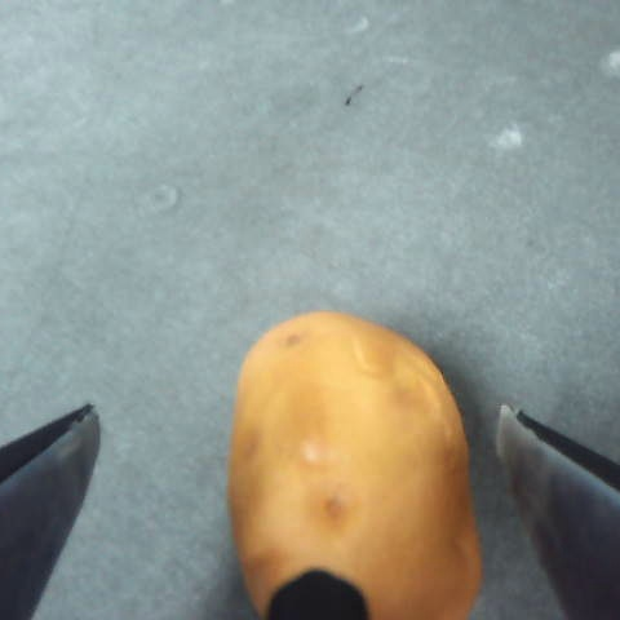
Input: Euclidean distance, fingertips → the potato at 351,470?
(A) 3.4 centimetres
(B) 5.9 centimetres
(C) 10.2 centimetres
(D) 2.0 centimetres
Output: (D) 2.0 centimetres
